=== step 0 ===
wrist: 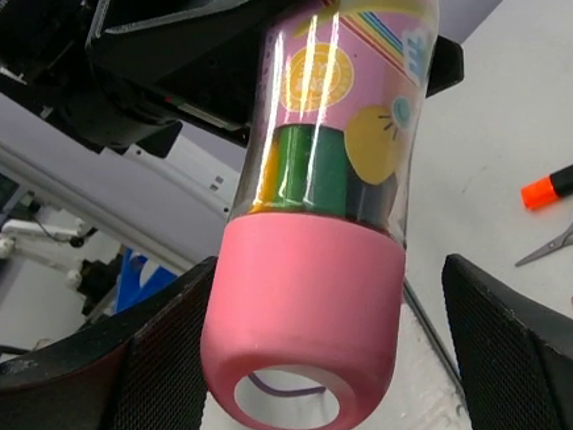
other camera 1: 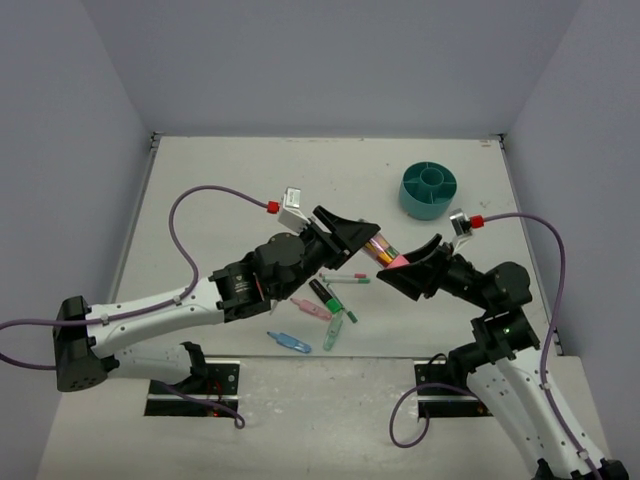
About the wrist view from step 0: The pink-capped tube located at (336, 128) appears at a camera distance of 108 mm.
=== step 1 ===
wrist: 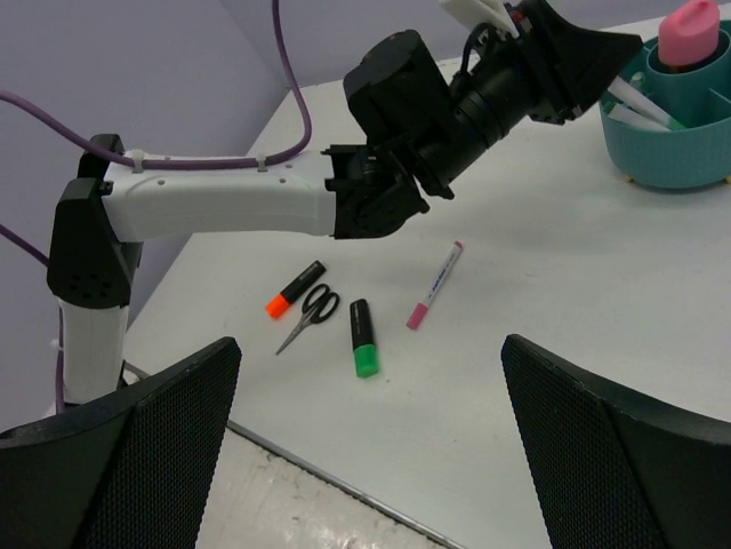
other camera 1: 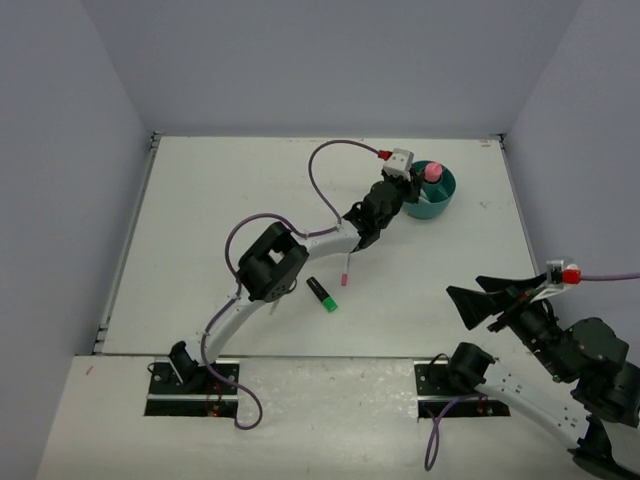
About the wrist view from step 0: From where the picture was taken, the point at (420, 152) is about 694 mm away.
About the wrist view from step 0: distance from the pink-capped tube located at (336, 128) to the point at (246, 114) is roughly 87 mm
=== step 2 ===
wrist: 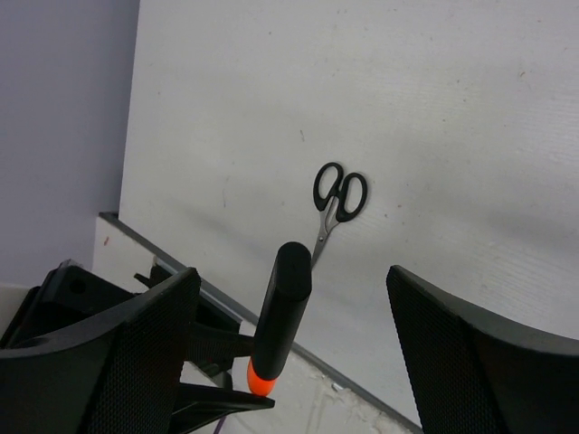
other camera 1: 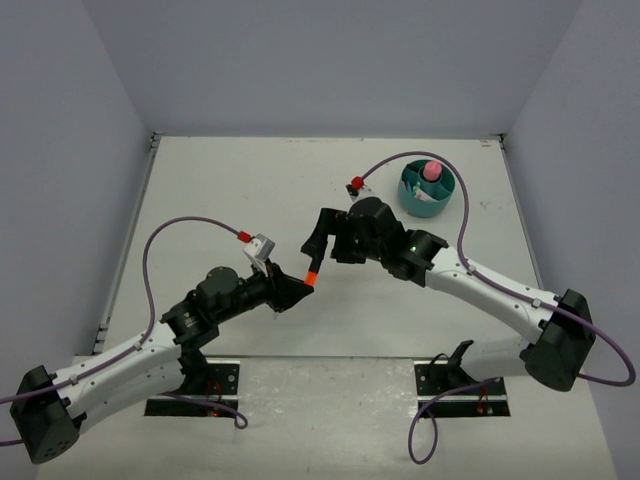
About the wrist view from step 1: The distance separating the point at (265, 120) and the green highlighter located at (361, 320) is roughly 729 mm.
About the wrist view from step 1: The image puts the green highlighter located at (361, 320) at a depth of 552 mm.
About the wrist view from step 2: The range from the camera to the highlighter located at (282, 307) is 121 mm.
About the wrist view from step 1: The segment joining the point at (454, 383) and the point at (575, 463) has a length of 375 mm.
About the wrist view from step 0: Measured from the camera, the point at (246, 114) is 189 mm away.
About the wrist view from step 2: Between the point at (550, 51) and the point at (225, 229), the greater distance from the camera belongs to the point at (225, 229).
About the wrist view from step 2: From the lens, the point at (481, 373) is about 71 mm away.
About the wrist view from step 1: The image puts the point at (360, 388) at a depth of 515 mm.
